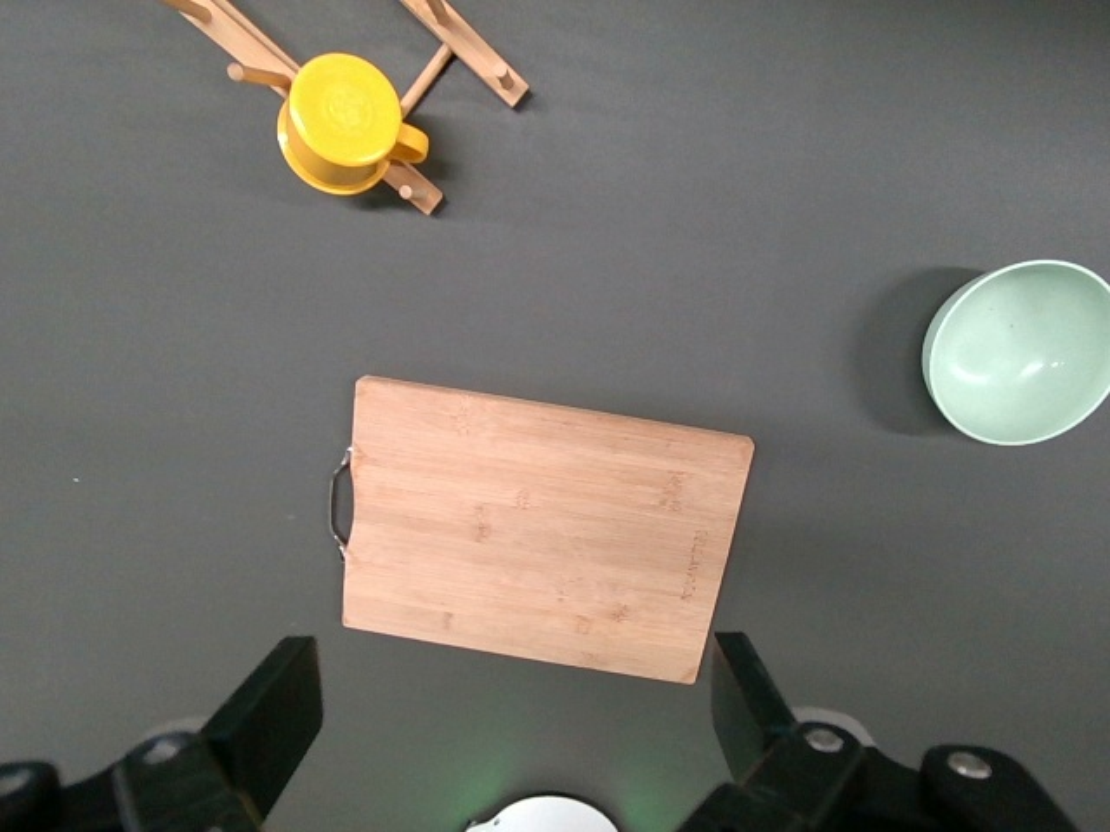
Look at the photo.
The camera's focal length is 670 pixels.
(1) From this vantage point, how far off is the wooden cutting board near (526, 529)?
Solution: Somewhere near 57.9 centimeters.
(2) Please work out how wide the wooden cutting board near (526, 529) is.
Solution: roughly 32.3 centimeters
